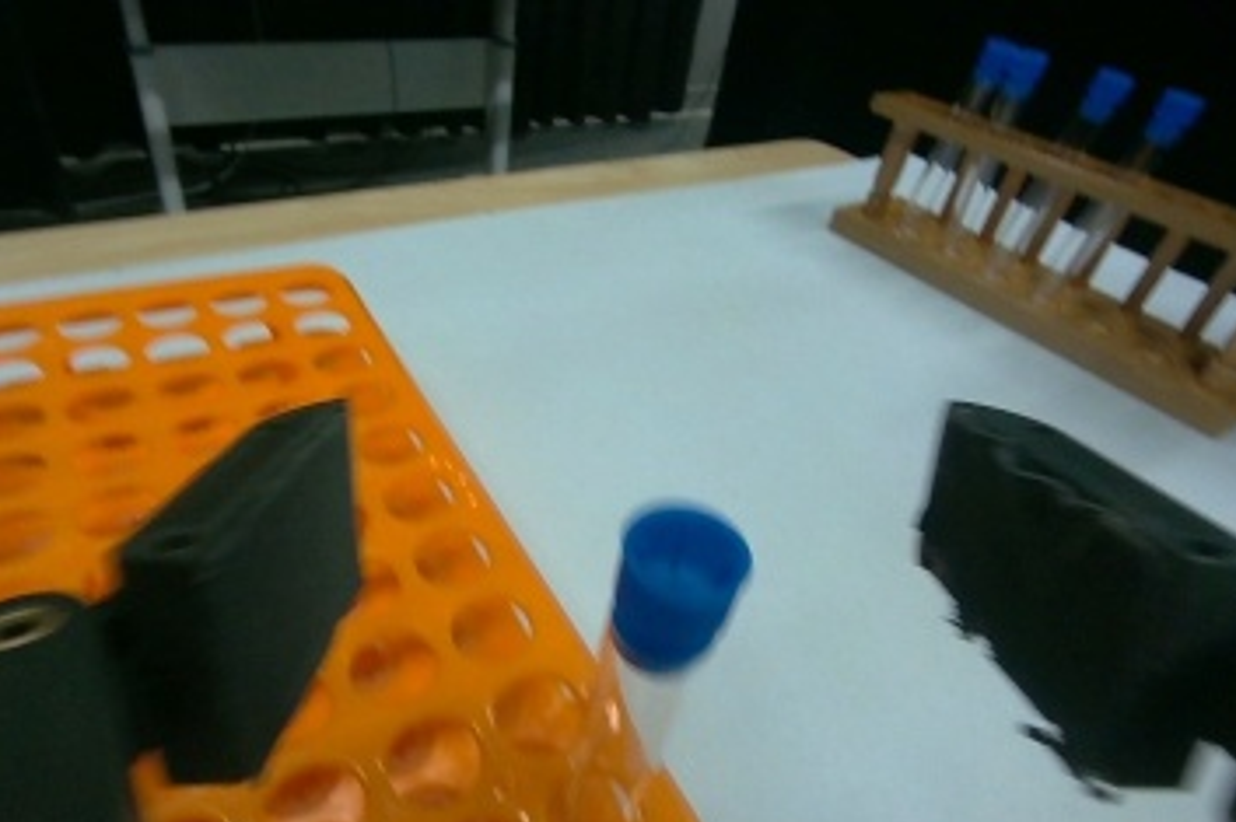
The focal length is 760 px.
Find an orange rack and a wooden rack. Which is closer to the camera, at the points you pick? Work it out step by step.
Orange rack: at (99, 390), depth ~ 21.6 cm
Wooden rack: at (1195, 376), depth ~ 37.0 cm
Comparison: 21.6 < 37.0
Answer: orange rack
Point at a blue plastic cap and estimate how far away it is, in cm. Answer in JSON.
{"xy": [1108, 89], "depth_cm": 36.4}
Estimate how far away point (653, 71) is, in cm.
253.6
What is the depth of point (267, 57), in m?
1.541
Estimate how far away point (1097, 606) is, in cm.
6.7
